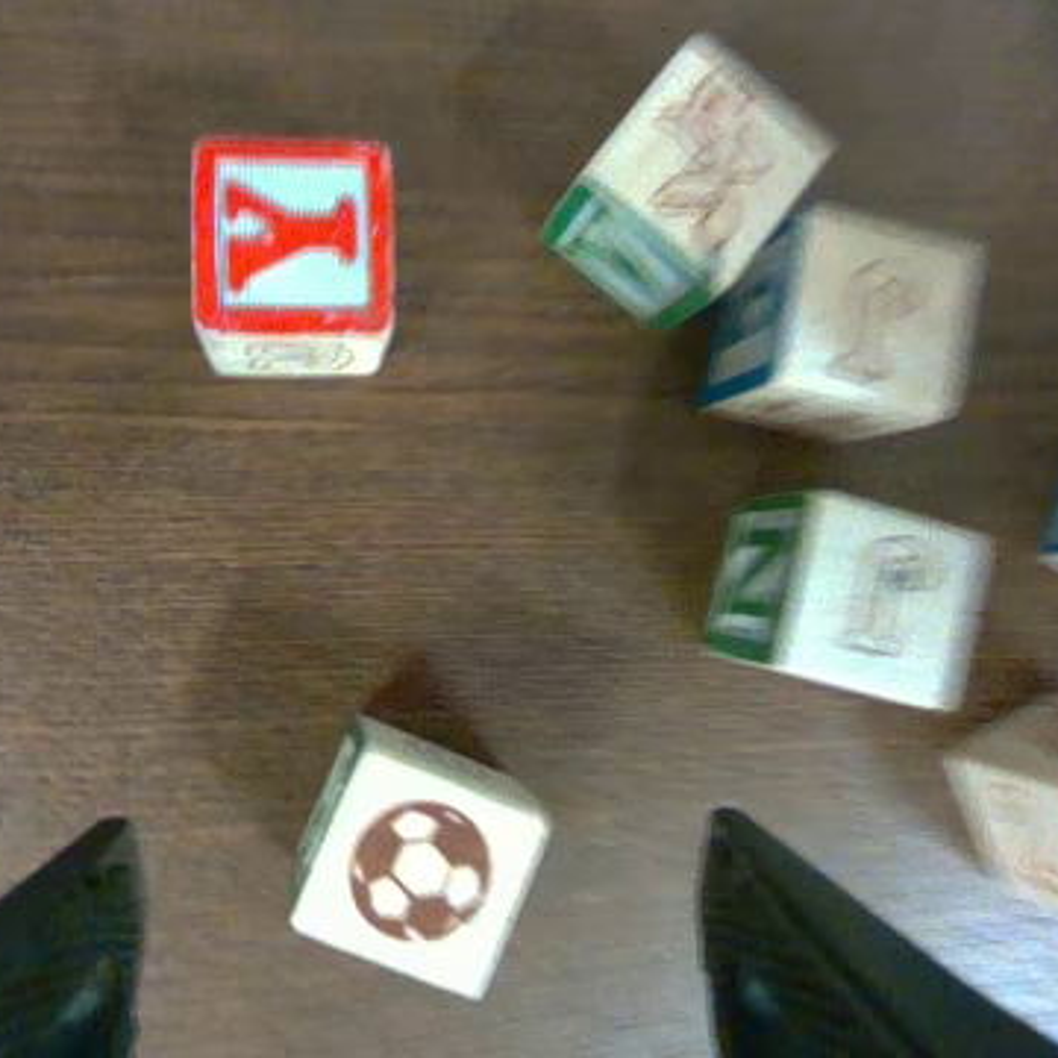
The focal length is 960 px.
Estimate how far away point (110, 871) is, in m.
0.09
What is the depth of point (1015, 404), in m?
0.19
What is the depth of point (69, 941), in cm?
7.6
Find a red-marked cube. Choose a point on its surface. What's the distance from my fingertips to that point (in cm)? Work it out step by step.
Where the fingertips would meet: at (419, 869), depth ~ 9.5 cm
Red-marked cube: at (292, 195), depth ~ 14.5 cm
Forward = object depth - fingertip depth = 14.5 - 9.5 = 5.0 cm
Right of the fingertips ~ -2.0 cm
Down from the fingertips ~ -8.5 cm
Distance = sqrt(forward**2 + right**2 + down**2) = sqrt(5.0**2 + (-2.0)**2 + (-8.5)**2) = 10.1 cm
